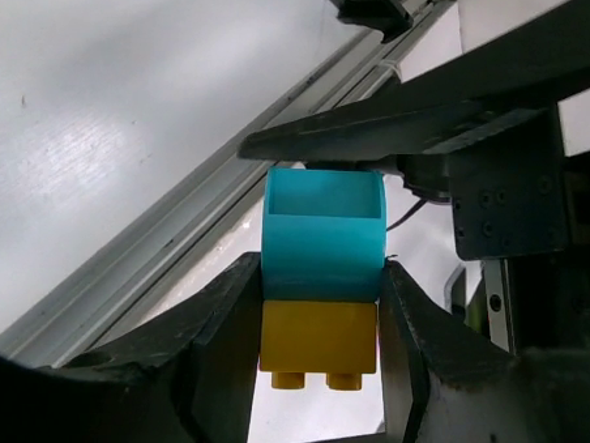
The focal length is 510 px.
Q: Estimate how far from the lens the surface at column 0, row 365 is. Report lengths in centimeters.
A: 4.1
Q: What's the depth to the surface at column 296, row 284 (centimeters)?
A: 13.5
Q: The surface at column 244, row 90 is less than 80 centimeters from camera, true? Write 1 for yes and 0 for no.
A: 1
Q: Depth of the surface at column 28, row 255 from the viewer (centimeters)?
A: 33.2
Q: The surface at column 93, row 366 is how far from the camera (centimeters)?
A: 7.1
